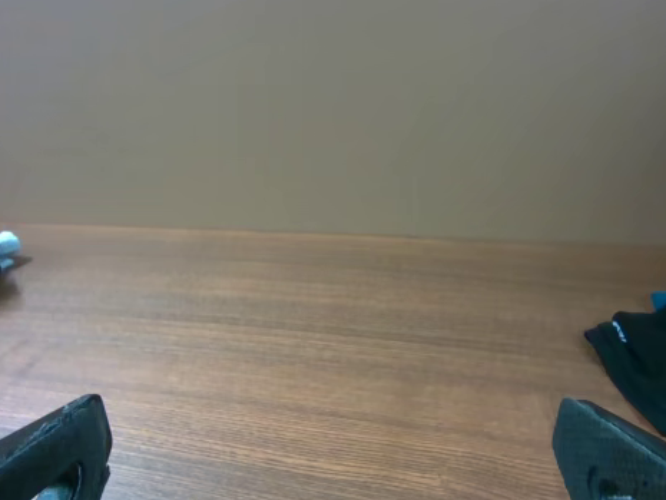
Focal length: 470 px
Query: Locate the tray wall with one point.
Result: Not in view.
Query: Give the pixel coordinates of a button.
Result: Not in view.
